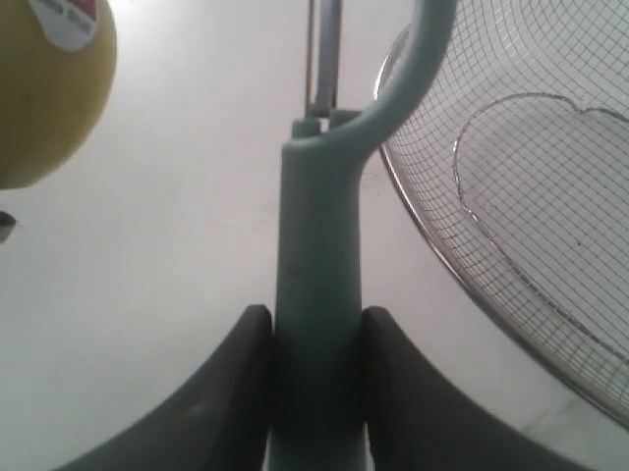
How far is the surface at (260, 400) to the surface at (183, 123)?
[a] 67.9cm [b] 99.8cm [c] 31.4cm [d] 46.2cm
[c]
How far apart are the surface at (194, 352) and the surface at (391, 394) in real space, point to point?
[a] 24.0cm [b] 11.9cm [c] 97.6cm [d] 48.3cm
[a]
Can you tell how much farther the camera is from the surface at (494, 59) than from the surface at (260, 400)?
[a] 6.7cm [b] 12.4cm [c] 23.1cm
[c]
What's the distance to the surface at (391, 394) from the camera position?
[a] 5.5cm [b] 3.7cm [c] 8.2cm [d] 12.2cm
[c]
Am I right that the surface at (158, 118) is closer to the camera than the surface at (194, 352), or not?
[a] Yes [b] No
[b]
